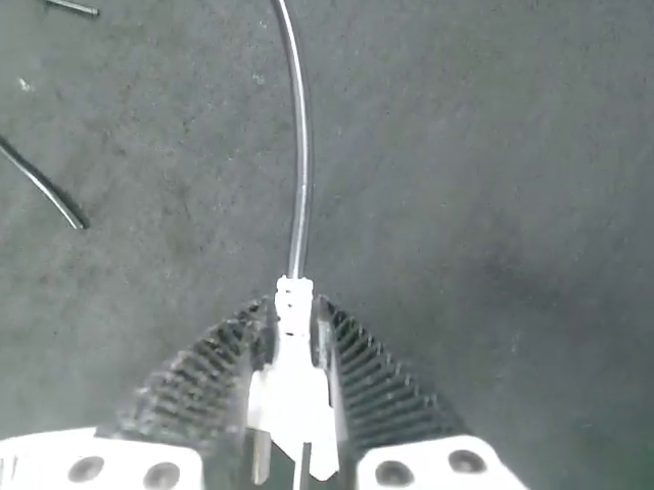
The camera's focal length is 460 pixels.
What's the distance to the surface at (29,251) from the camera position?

The surface at (29,251) sits about 265 mm away.

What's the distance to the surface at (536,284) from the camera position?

The surface at (536,284) sits about 256 mm away.

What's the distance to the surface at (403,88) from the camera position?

The surface at (403,88) sits about 254 mm away.

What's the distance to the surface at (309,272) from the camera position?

The surface at (309,272) sits about 260 mm away.

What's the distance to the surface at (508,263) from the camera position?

The surface at (508,263) sits about 256 mm away.

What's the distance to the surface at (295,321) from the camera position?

The surface at (295,321) sits about 121 mm away.

